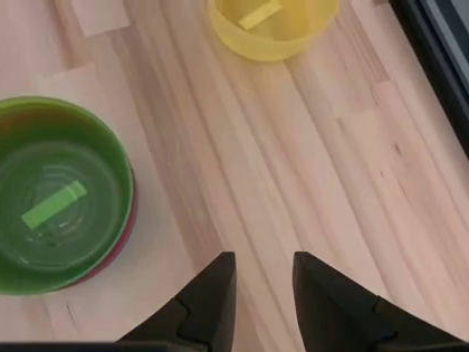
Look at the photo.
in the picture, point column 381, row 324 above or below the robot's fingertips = below
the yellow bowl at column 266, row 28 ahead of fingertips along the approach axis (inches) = 11.3
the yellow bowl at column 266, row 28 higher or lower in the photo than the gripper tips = higher
